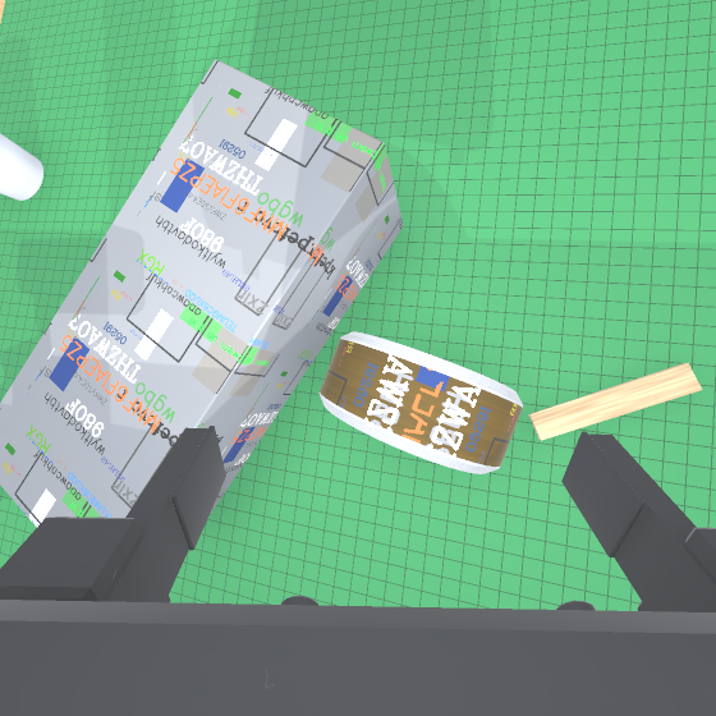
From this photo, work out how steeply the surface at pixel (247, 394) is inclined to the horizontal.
90°
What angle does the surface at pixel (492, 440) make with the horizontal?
51°
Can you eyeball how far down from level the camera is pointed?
75°
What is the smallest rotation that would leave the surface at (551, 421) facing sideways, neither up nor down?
90°
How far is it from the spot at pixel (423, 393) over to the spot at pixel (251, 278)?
3 in
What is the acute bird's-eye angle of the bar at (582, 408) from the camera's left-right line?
20°
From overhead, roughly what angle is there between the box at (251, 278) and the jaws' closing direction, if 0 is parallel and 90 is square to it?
56°
